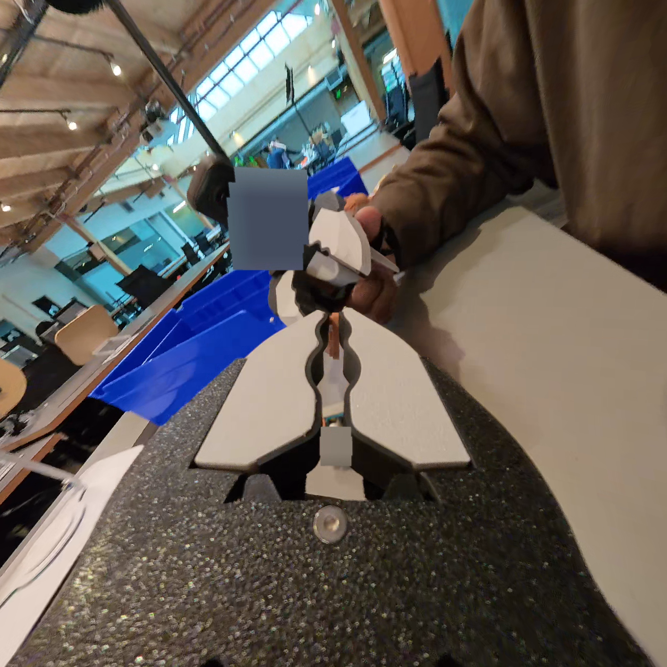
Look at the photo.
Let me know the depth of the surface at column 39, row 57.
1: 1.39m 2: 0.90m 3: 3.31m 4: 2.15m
3
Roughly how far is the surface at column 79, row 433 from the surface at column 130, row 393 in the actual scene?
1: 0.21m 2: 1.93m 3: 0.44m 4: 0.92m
2
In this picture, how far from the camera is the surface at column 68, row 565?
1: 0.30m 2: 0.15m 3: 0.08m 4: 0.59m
1
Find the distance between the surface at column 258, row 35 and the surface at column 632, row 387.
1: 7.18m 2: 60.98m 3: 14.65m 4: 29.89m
1
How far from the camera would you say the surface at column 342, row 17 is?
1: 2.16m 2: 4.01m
2
